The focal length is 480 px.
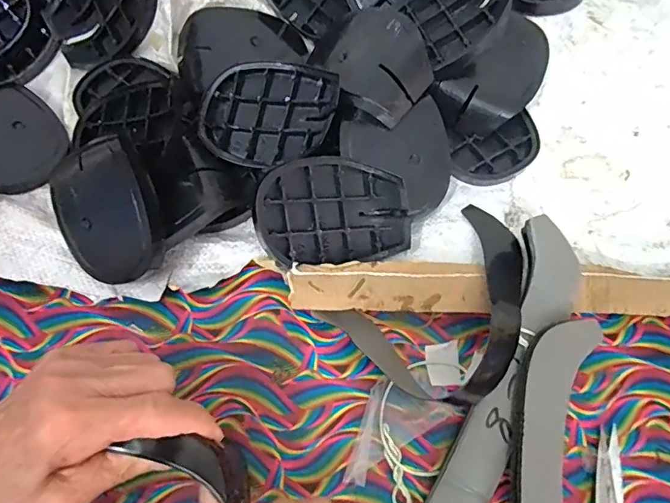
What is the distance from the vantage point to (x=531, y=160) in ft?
1.38

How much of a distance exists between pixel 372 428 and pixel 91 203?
10.41 inches

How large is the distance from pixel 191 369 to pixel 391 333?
0.499ft

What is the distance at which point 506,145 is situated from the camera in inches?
16.74

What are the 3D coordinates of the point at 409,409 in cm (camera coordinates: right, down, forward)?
(5.4, 11.4, 34.9)

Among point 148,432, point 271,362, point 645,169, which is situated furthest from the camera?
point 645,169

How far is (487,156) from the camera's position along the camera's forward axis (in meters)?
0.43

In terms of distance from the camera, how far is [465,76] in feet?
1.36

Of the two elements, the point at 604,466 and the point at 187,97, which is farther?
the point at 187,97

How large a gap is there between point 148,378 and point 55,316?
0.16 meters

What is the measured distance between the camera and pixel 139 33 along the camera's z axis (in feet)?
1.41

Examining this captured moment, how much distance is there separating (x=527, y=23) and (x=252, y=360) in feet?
1.26

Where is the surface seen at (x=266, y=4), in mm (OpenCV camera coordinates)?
(-64, -232, 443)

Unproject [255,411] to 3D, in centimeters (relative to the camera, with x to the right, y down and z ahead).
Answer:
(-5.6, 11.4, 34.6)

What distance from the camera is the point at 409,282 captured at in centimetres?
36.8

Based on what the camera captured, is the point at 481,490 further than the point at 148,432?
Yes

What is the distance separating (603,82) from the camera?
43.4cm

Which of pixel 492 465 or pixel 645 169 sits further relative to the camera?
pixel 645 169

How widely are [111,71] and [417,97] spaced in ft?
0.93

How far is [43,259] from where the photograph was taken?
377 mm

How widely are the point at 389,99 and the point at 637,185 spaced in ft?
0.78

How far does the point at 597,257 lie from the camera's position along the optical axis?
1.317ft

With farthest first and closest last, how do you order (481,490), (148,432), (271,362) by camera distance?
1. (271,362)
2. (481,490)
3. (148,432)
